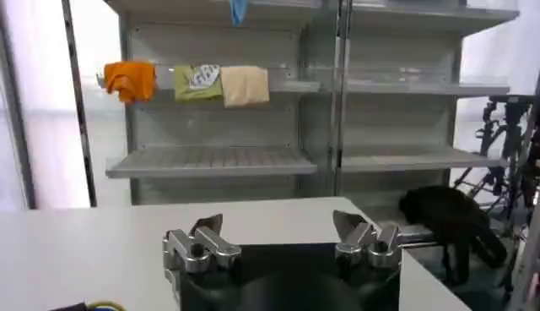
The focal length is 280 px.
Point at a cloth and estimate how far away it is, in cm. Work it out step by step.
Pixel: (130, 76)
Endpoints: (105, 82), (154, 82)
Apparent span = 154 - 105 = 49 px
Physical span ~ 18.3 cm
Depth = focal length * physical span / apparent span = 280 * 18.3 / 49 = 104.6 cm
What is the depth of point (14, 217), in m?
0.580
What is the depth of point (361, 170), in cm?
130.7
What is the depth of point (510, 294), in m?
1.342
